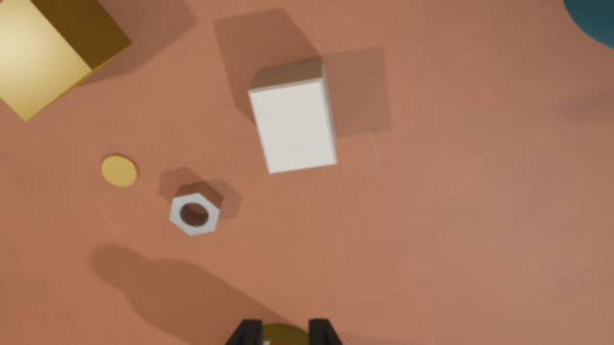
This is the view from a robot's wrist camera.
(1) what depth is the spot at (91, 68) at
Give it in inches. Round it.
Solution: 7 in
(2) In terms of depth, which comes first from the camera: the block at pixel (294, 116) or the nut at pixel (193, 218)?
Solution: the block
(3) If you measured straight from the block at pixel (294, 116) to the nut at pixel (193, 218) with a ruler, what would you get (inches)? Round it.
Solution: 4 in
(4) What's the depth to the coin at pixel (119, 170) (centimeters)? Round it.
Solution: 26 cm
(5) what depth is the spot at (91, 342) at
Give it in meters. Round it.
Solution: 0.33 m
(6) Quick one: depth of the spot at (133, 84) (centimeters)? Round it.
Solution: 24 cm
